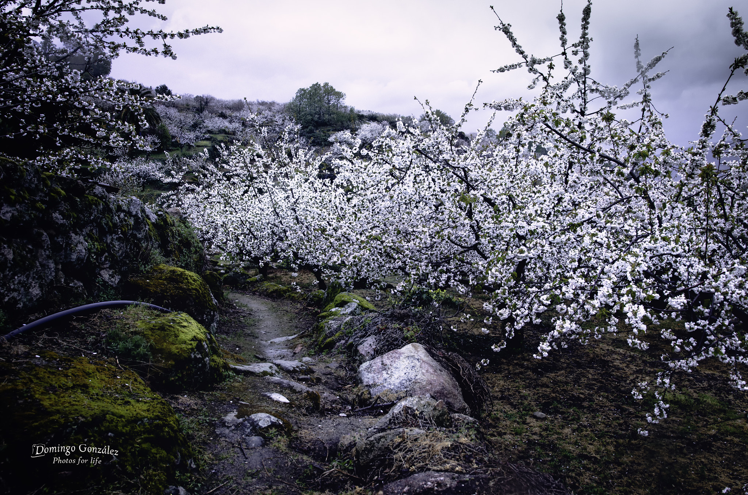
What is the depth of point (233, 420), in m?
3.584
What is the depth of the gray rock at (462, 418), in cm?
407.2
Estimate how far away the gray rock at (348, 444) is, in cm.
344.9
